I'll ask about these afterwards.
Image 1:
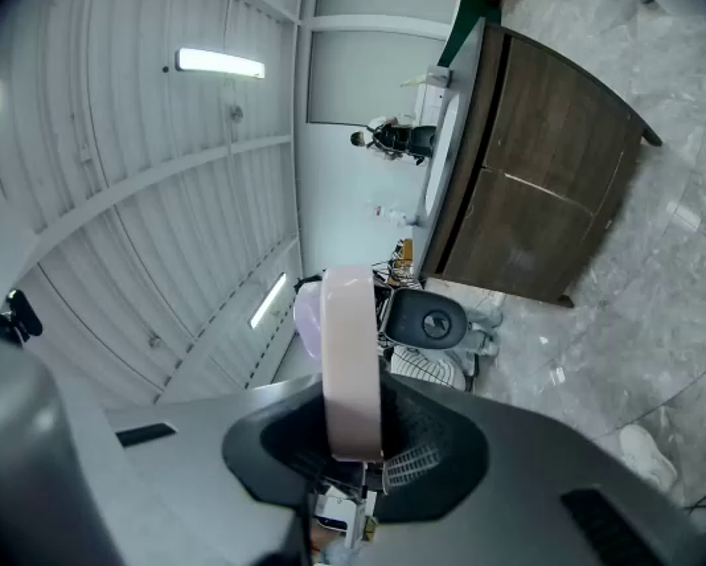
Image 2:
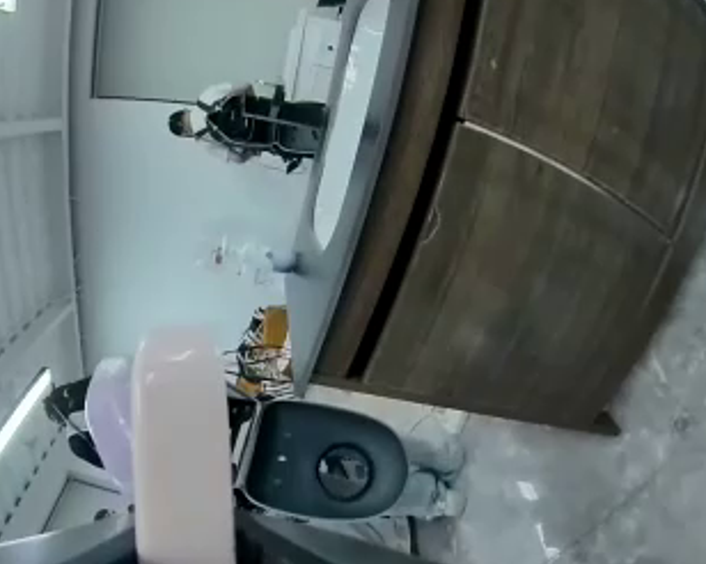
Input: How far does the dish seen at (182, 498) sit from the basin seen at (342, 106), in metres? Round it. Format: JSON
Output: {"estimate_m": 0.75}
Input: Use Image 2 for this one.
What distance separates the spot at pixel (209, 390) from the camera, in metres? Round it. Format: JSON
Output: {"estimate_m": 0.08}
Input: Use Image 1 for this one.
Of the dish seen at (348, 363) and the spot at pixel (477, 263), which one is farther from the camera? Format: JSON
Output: {"estimate": "spot at pixel (477, 263)"}
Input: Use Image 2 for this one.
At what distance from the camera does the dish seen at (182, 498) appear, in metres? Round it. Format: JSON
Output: {"estimate_m": 0.06}
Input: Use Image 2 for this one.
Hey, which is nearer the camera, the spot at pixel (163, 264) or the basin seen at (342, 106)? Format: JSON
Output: {"estimate": "basin seen at (342, 106)"}
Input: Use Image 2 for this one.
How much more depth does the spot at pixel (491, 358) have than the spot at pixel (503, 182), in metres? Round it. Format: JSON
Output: {"estimate_m": 0.09}
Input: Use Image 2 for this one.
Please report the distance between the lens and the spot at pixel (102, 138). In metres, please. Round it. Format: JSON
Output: {"estimate_m": 2.61}
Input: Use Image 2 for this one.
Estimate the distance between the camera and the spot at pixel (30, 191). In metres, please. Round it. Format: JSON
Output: {"estimate_m": 2.10}
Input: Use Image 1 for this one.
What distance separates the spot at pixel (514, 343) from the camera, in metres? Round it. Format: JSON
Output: {"estimate_m": 0.99}
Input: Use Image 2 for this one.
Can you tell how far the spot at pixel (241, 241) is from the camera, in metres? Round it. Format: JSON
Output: {"estimate_m": 3.26}
